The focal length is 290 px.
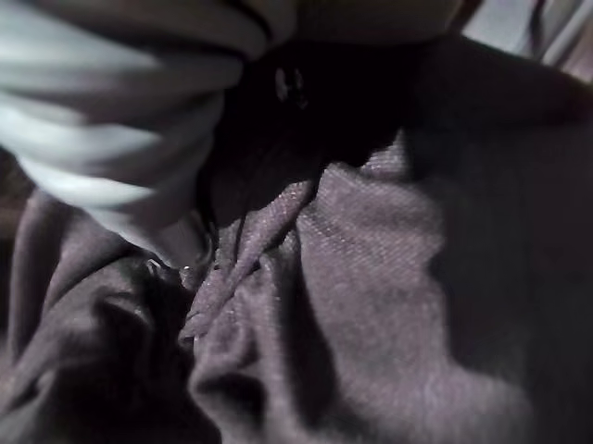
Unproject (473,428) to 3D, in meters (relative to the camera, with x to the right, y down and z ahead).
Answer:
(0.045, 0.046, 0.069)

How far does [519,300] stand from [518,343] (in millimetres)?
11

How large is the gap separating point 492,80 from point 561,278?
0.058 meters

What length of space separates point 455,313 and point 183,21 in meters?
0.084

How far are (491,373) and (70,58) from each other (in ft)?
0.341

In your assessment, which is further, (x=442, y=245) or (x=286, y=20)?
(x=442, y=245)

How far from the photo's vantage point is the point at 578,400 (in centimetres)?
6.5

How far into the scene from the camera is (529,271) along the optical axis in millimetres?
77

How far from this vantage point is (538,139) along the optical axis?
3.24 inches

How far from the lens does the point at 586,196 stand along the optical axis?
7.7 cm

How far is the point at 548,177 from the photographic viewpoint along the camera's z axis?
0.080m

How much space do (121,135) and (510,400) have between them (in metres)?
0.102

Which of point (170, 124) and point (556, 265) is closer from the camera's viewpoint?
point (170, 124)

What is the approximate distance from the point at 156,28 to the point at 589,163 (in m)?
0.109

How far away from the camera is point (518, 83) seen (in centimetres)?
8.4

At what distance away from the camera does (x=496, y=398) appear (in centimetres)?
7.0

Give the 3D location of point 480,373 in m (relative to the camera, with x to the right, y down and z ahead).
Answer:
(0.049, 0.034, 0.072)

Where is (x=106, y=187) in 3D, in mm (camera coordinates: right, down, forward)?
(-38, -10, 62)

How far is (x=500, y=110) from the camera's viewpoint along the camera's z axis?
0.085 m

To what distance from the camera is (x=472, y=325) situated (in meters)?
0.076

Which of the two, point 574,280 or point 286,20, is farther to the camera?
point 574,280
